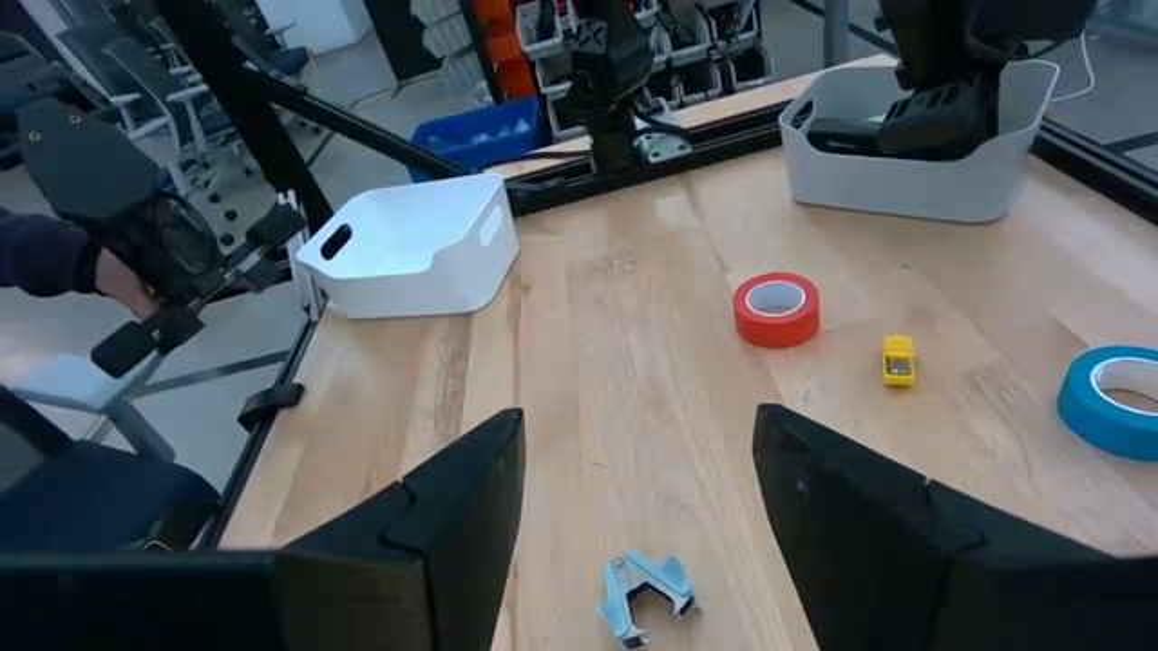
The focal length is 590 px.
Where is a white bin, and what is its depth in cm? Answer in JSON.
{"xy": [420, 264], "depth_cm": 55.1}
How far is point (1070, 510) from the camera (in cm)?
29.4
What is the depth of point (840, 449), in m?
0.08
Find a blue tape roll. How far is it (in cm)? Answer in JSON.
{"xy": [1115, 425], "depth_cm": 30.3}
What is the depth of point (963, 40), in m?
0.40
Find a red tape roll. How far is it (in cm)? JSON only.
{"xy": [778, 297], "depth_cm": 44.4}
